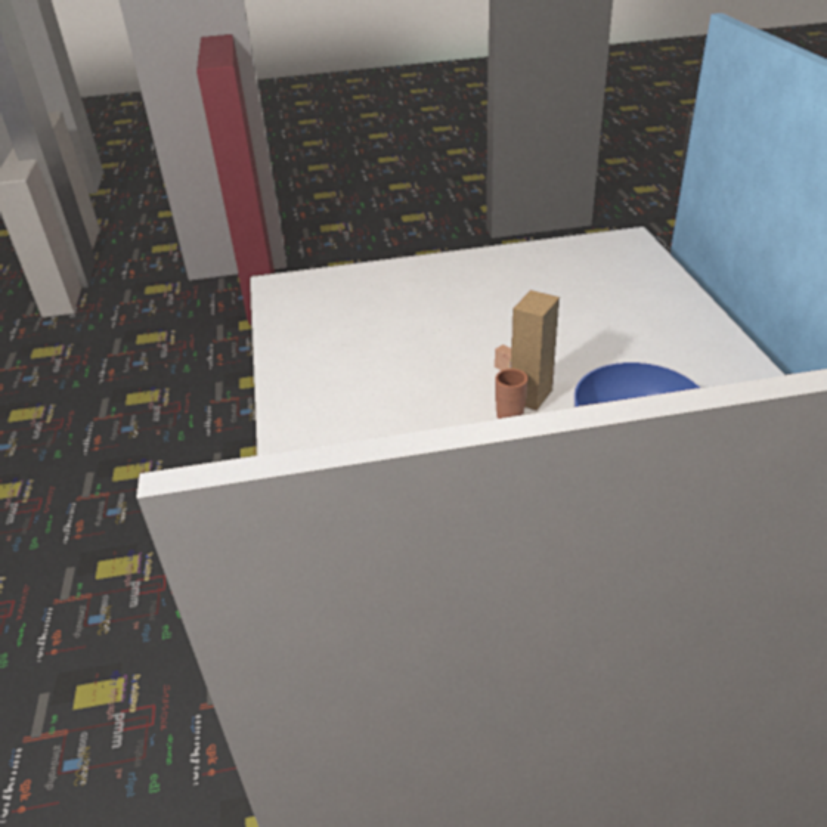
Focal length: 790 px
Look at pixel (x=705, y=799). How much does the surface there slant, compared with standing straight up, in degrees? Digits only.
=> 0
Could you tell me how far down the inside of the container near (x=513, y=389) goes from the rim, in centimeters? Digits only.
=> 6.2
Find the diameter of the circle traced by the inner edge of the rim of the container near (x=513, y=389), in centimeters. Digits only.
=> 4.0
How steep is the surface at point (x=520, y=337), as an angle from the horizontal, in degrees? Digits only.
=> 90
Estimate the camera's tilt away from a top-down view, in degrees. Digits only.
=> 52
